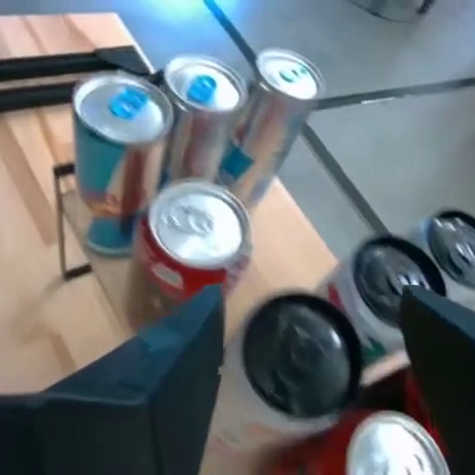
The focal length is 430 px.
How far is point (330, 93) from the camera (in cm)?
235.9
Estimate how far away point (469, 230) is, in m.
0.257
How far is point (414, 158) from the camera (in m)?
2.293
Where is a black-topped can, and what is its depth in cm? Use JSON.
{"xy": [389, 264], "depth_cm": 22.0}
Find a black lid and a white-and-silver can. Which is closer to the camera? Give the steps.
Black lid: at (302, 362), depth ~ 17.5 cm
White-and-silver can: at (202, 85), depth ~ 27.4 cm
Depths: 17.5 < 27.4
Closer to the camera: black lid
